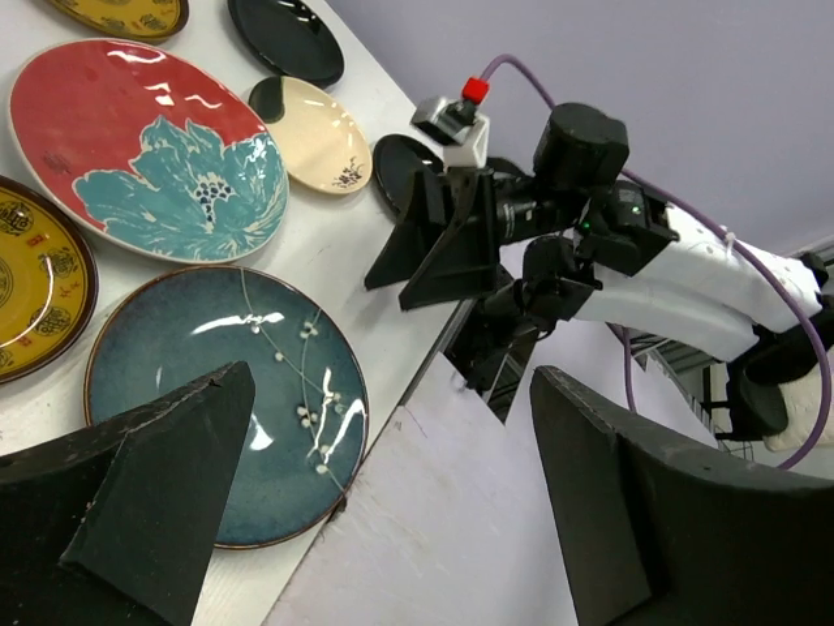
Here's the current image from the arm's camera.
how much further forward from fingertips to the yellow plate @ [47, 266]
Answer in a sentence. Along the gripper's pointing direction, the yellow plate @ [47, 266] lies ahead of the fingertips by 16.0 centimetres.
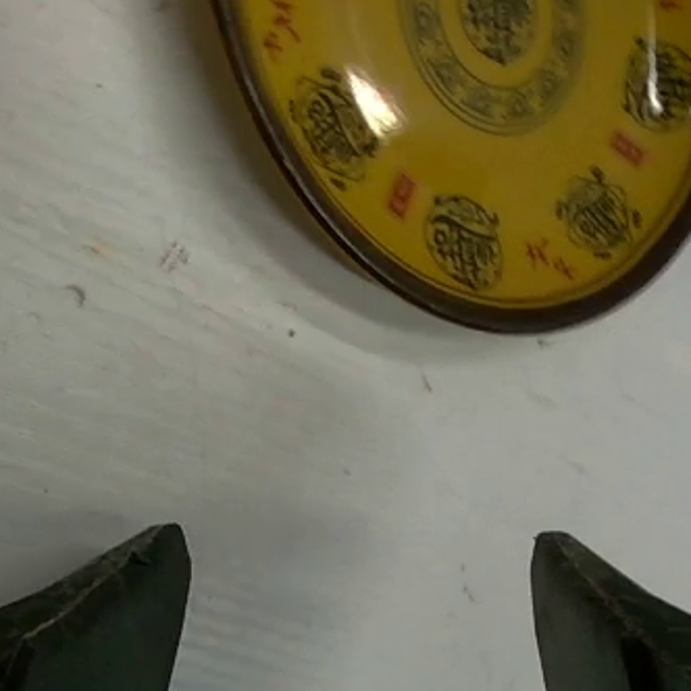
how much further forward from fingertips to the yellow plate @ [500, 121]
Answer in a sentence. Along the gripper's pointing direction, the yellow plate @ [500, 121] lies ahead of the fingertips by 9.9 centimetres.
